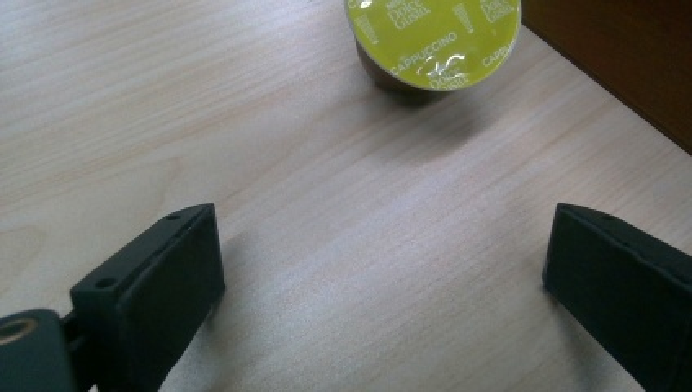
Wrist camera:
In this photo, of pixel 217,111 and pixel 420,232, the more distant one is pixel 217,111.
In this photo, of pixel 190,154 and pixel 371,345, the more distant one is pixel 190,154.
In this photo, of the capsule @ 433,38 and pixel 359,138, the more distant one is pixel 359,138.
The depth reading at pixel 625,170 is 4.6 inches.
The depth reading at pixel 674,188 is 4.5 inches.
